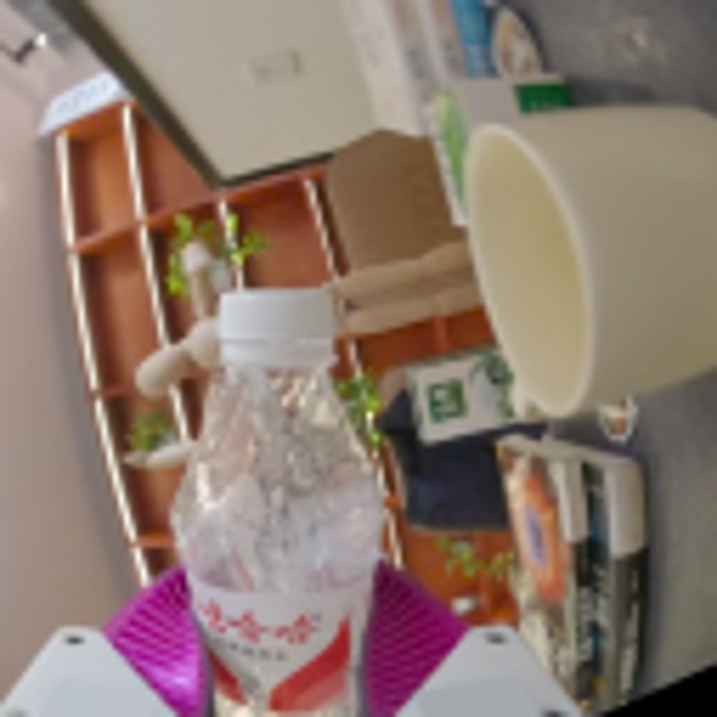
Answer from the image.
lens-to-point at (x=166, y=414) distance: 8 ft
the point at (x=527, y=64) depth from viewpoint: 1 ft
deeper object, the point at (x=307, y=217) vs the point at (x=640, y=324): the point at (x=307, y=217)
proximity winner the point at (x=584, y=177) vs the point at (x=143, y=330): the point at (x=584, y=177)
